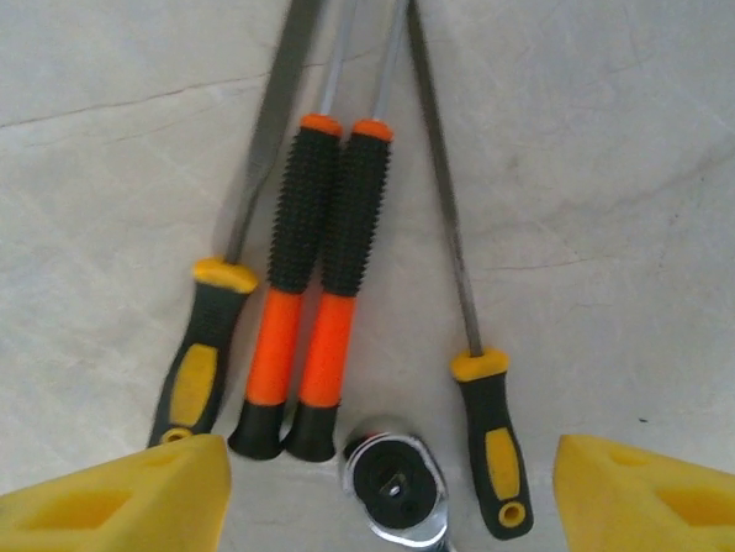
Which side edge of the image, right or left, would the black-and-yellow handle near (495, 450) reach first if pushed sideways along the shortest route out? right
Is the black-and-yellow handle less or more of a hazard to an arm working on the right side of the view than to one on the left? more
